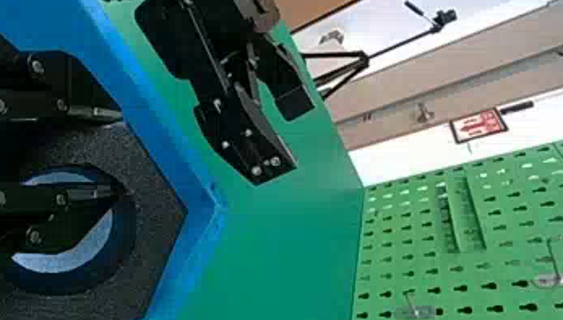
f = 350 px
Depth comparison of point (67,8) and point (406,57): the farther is point (406,57).
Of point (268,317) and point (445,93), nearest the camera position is point (268,317).
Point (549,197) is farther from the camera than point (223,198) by 0.472 meters.
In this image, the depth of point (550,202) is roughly 0.789 meters.
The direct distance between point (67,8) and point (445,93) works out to 1.749 meters.
